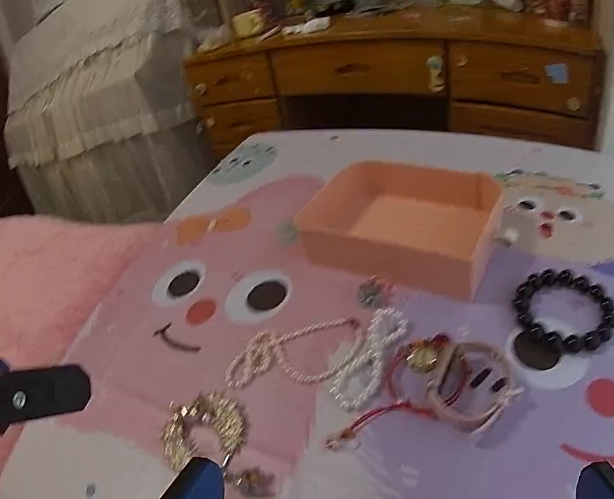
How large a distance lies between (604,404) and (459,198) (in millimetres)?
263

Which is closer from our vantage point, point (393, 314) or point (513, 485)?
point (513, 485)

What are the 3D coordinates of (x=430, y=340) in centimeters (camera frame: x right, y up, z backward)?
(9.7, -7.1, -32.1)

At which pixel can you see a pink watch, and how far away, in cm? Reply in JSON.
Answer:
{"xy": [474, 397], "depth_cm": 28.0}

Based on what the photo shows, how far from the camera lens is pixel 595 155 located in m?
0.49

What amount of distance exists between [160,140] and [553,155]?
129.7 cm

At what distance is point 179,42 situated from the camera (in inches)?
53.90

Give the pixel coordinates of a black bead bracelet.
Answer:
(562, 312)

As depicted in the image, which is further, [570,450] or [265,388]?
[265,388]

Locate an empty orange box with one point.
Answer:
(402, 235)

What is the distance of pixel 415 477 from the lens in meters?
0.25

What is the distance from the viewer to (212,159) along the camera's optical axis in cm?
161.4

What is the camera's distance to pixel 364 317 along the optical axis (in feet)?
1.20

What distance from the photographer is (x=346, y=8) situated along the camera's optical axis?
1327 mm

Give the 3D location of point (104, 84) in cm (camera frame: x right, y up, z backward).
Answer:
(-77.0, 64.4, -139.8)

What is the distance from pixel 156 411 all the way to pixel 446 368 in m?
0.26

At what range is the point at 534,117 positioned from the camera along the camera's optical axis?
2.902 feet

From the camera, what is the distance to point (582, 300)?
317 millimetres

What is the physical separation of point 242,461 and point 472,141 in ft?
1.65

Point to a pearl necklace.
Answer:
(311, 357)

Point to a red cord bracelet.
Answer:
[399, 403]

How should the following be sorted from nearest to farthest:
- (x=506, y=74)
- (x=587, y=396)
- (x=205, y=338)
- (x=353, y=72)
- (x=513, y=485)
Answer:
1. (x=513, y=485)
2. (x=587, y=396)
3. (x=205, y=338)
4. (x=506, y=74)
5. (x=353, y=72)
